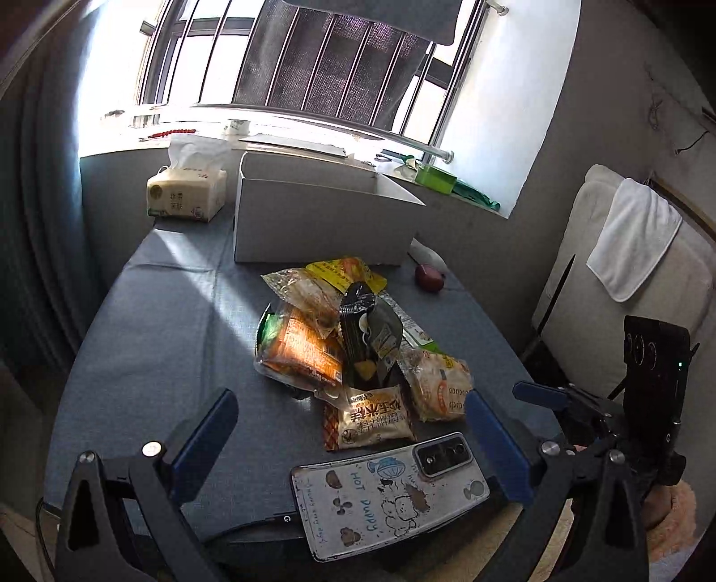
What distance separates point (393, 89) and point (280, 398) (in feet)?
3.478

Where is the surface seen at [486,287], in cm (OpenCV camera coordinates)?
(46.8, -8.1, 88.8)

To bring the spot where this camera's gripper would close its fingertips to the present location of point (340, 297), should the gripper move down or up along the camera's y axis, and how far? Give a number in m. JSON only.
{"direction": "up", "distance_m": 0.048}

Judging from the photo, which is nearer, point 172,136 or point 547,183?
point 172,136

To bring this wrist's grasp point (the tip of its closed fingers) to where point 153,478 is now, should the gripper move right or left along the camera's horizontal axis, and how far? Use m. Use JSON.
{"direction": "left", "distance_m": 0.053}

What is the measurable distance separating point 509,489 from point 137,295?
0.364 metres

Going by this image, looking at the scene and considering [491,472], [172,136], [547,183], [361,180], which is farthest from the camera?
[547,183]

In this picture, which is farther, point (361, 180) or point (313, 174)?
point (361, 180)

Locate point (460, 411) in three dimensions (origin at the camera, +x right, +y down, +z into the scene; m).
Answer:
(0.106, 0.099, 0.244)

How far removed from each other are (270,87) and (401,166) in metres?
0.544

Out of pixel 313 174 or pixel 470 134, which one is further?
pixel 470 134

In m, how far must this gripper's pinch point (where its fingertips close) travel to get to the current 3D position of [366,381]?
0.114

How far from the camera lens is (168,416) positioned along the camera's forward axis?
173mm

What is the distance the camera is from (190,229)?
0.388 meters

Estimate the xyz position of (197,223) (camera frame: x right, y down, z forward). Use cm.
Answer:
(-27.1, -15.1, 40.7)

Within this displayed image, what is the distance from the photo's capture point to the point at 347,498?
0.161 metres

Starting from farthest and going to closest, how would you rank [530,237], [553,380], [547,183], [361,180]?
[553,380], [530,237], [547,183], [361,180]

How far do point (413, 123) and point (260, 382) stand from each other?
3.611 ft

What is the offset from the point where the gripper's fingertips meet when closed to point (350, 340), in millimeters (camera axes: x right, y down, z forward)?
(-2, -10, 93)

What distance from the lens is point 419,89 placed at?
76.5cm

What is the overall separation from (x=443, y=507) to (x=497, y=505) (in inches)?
2.76

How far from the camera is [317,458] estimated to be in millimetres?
191

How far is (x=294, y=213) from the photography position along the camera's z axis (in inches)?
13.38

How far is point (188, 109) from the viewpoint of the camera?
628 millimetres

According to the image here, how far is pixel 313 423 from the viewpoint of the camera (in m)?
0.215

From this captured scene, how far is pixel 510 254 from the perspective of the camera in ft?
2.658

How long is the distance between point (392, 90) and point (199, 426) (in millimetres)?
1109
